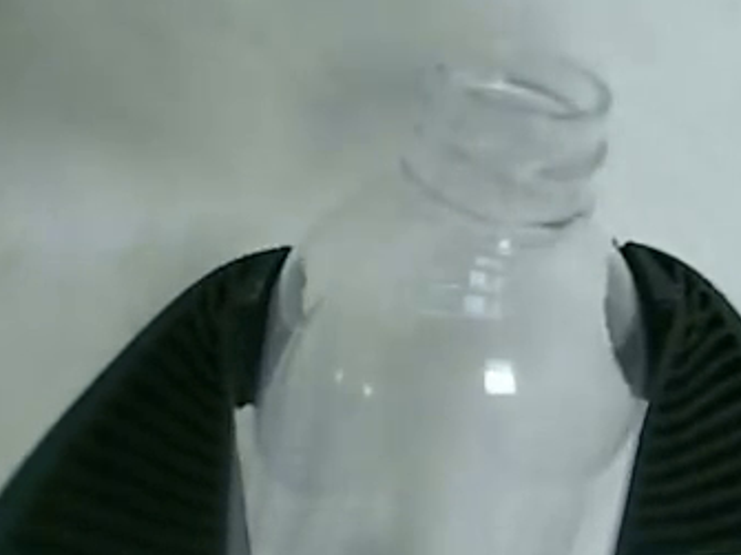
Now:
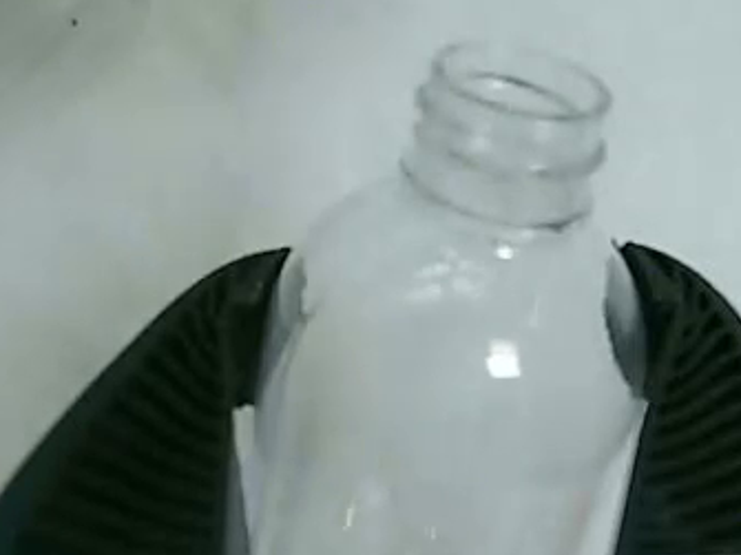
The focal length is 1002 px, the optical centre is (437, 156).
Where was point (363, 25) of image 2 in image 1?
[338, 20]
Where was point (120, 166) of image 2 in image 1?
out of view
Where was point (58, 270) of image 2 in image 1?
out of view
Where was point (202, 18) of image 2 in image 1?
out of view
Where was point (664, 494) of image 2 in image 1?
on the gripper
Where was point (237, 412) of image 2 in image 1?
on the gripper
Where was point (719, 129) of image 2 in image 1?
out of view
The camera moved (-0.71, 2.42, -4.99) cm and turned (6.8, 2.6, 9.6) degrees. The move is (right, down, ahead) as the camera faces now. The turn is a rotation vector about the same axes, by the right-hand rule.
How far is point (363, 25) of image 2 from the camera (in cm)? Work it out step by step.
Same point in image 1: (338, 20)
Lens distortion: small
Without the rotation = (338, 20) rotated by (-6.8, -2.6, -9.6) degrees = (282, 161)
Shift in y = 161 - 25 = 136 px
Pixels from centre = 161 - 156 = 5 px
Depth = (focal length · move down - pixels from centre · move ahead) / shift = (1002 · 2.42 - 5 · (-4.99)) / 136 = (2424.84 - (-24.95)) / 136 = 2449.79 / 136 = 18.0 cm
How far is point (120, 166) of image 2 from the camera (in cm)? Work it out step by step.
Same point in image 1: out of view, so can't triangulate
Depth ≈ 18.3 cm
